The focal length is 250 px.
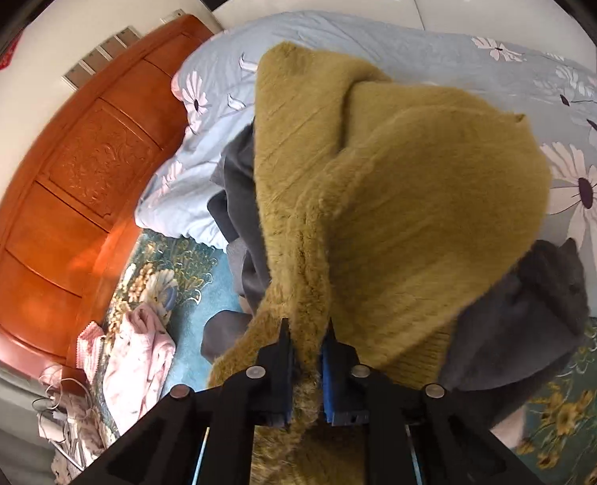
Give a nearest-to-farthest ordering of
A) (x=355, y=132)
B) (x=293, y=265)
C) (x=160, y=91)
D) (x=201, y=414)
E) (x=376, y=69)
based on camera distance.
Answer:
(x=201, y=414) < (x=293, y=265) < (x=355, y=132) < (x=376, y=69) < (x=160, y=91)

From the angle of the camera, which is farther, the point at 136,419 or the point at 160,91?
the point at 160,91

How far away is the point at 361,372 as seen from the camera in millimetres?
74

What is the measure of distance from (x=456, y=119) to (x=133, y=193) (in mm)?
969

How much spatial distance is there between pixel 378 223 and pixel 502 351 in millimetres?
151

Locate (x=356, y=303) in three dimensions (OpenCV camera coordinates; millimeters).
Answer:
(33, 34, 132)

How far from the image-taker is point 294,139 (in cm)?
17.0

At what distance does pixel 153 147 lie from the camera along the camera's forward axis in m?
0.792

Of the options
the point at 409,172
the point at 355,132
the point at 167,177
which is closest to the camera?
the point at 409,172

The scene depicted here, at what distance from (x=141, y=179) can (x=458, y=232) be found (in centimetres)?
98.7

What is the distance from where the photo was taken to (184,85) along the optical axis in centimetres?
67.5

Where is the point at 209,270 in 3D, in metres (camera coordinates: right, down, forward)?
(-0.191, 0.057, 0.495)

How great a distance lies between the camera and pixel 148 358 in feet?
1.227

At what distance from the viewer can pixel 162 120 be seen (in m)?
0.790

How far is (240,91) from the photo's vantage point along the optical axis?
0.527m

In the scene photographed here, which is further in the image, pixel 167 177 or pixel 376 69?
pixel 167 177

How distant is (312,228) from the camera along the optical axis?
0.119 meters

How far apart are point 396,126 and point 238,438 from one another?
17.6cm

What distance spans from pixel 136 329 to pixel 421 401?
53.5cm

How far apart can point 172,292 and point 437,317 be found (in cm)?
56.6

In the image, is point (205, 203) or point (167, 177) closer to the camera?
point (205, 203)

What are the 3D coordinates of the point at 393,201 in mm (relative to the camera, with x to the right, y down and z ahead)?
(56, -25, 135)

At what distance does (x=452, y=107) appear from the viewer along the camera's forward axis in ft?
0.443
